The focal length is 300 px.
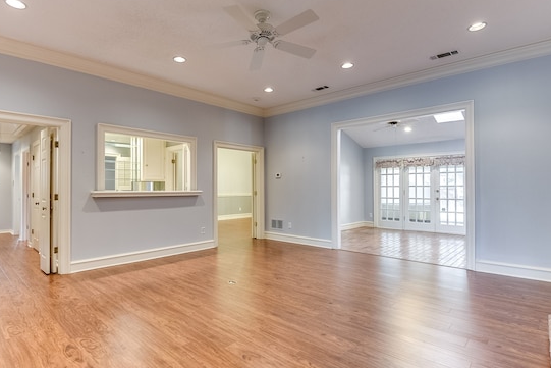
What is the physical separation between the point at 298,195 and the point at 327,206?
2.36 ft

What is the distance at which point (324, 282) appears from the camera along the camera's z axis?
376 cm

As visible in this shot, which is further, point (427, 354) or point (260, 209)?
point (260, 209)

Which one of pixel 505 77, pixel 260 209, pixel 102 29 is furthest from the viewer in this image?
pixel 260 209

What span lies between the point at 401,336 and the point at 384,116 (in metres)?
3.78

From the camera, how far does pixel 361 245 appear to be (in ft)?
20.7

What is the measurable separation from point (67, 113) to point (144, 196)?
162cm

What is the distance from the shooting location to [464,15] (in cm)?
318

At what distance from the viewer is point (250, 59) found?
13.5 ft

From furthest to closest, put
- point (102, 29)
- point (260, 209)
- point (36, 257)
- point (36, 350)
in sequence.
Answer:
point (260, 209) → point (36, 257) → point (102, 29) → point (36, 350)

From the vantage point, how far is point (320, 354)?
216 centimetres

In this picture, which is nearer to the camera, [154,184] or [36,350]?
[36,350]

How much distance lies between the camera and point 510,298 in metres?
3.29

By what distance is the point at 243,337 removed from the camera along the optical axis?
237 cm

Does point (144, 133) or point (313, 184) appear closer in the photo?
point (144, 133)

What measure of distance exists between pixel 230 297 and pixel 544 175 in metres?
4.19

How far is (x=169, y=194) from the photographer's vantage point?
16.9 ft

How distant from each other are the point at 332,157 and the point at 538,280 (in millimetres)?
3416

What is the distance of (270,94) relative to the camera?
5758mm

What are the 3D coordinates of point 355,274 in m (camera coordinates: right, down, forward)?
(1.09, 1.23, 4.12)

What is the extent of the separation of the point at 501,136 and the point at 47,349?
552 cm

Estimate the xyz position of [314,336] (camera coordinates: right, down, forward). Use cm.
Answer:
(30, 122, 240)

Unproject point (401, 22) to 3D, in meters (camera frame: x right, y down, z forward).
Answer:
(1.38, -1.77, 3.29)
